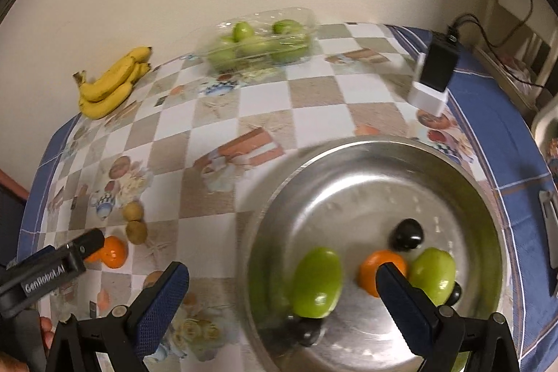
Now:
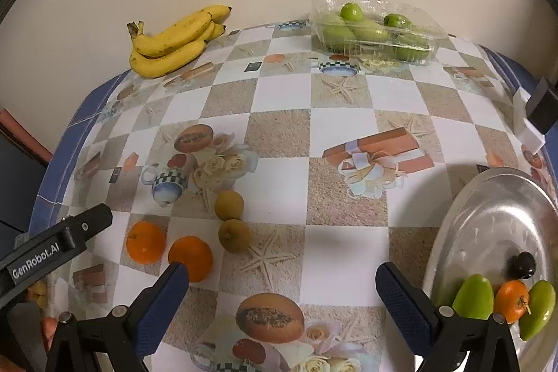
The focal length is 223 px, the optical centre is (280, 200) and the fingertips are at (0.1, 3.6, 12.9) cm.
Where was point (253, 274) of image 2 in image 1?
[149, 259]
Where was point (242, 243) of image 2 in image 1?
[137, 237]
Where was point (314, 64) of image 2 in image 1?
[202, 89]
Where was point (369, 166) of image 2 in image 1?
[224, 166]
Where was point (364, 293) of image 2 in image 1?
[218, 266]
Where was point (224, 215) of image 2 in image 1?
[128, 219]
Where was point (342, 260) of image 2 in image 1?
[202, 242]
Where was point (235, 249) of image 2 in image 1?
[136, 242]
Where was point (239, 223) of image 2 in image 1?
[135, 223]
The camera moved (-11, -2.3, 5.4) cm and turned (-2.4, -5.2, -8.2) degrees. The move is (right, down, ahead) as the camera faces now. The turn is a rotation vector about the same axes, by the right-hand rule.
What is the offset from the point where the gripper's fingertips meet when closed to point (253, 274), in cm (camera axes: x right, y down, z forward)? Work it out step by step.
In image 1: (149, 259)
Lens distortion: too large to triangulate
Estimated depth ~ 16.9 cm
Right of the camera ~ -2.2 cm
Down from the camera ~ 5.8 cm
From the fingertips = (right, down, depth) - fingertips = (-2.2, 5.8, 16.9) - (0.1, 3.6, 12.9) = (-2.3, 2.2, 4.0) cm
Would the fingertips close on that exact spot? no
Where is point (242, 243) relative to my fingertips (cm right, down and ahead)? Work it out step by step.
In image 1: (137, 237)
Lens distortion: too large to triangulate
Estimated depth ~ 16.1 cm
Right of the camera ~ -2.9 cm
Down from the camera ~ 3.2 cm
From the fingertips = (right, down, depth) - fingertips = (-2.9, 3.2, 16.1) - (0.1, 3.6, 12.9) = (-3.0, -0.4, 3.2) cm
Would the fingertips close on that exact spot? no
